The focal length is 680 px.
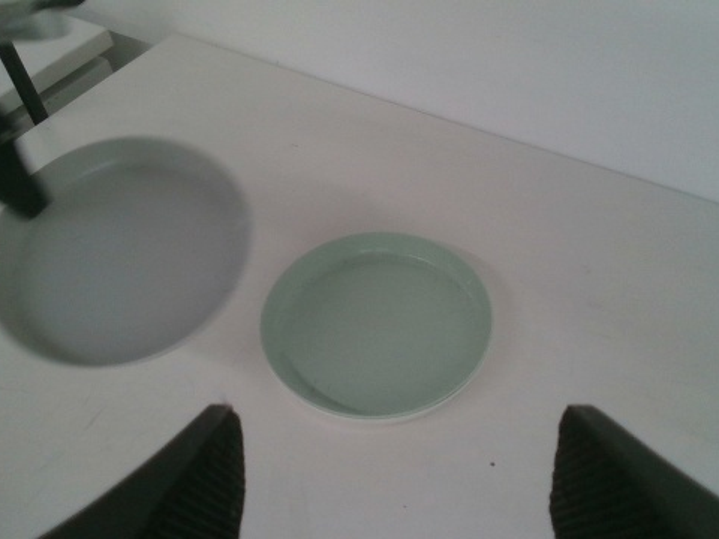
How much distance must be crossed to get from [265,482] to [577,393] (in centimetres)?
23.3

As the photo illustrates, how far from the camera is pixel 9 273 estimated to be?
456mm

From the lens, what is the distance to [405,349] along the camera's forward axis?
53.3cm

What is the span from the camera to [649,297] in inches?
21.72

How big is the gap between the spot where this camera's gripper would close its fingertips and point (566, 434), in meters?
0.029

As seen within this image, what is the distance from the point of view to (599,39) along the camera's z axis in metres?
0.589

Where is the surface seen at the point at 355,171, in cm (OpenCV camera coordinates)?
(-0.4, -10.0, 68.8)

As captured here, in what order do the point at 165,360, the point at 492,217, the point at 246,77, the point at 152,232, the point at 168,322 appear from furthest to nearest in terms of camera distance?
1. the point at 246,77
2. the point at 492,217
3. the point at 165,360
4. the point at 152,232
5. the point at 168,322

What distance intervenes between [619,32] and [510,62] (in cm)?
10.7

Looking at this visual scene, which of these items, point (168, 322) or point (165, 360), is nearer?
point (168, 322)

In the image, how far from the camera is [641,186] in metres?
0.640

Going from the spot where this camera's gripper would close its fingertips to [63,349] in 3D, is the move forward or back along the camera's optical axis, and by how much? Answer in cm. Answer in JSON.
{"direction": "forward", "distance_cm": 31.1}

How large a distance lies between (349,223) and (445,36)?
0.213 metres

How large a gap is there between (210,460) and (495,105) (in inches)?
25.62

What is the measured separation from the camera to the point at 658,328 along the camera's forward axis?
0.530 meters

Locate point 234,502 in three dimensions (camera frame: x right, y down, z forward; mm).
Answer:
(-20, 38, 111)

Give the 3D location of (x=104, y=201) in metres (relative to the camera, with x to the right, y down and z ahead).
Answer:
(-0.182, -0.049, 0.483)

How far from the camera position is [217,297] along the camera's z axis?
1.454 feet

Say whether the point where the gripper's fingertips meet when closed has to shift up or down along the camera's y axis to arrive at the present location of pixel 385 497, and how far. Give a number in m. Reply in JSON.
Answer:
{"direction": "down", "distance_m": 0.121}

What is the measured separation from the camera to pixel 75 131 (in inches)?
30.67

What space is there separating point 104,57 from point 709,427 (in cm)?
94.5

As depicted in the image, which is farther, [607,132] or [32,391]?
[607,132]

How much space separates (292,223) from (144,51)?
0.498m

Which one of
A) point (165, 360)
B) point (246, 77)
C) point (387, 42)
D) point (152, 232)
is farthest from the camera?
point (246, 77)

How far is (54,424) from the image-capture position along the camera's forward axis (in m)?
0.513

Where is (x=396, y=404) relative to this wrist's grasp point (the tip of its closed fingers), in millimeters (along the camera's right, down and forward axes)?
(21, 68, 382)
